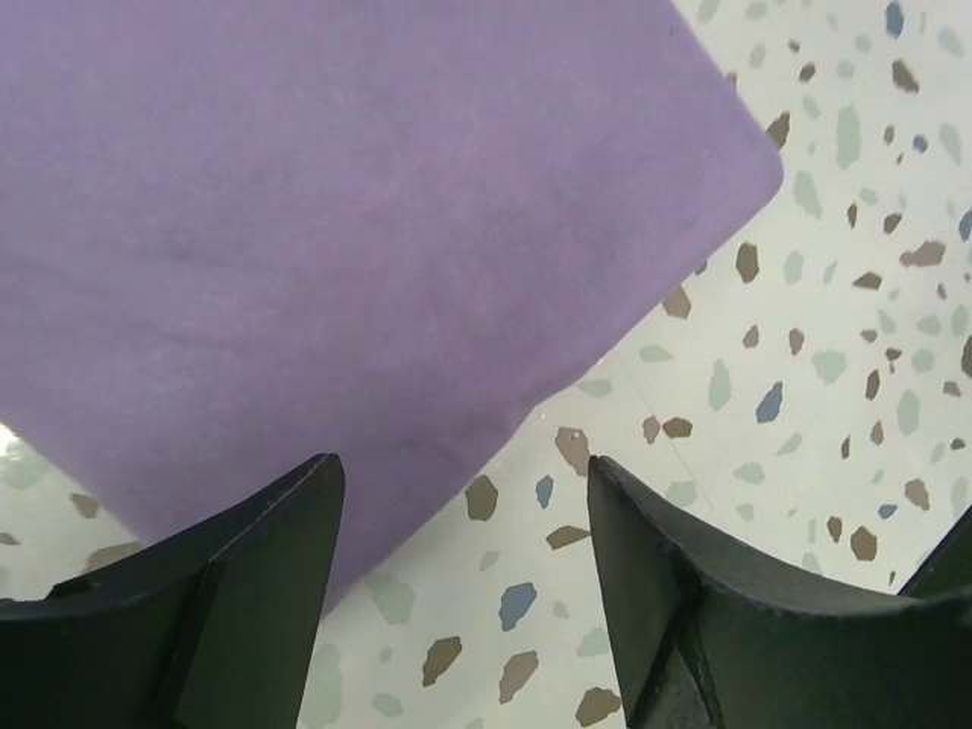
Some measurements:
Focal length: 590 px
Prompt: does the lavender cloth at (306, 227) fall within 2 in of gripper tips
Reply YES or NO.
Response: NO

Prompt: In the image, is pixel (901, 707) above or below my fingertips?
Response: below

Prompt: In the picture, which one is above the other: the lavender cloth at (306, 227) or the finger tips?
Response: the lavender cloth at (306, 227)

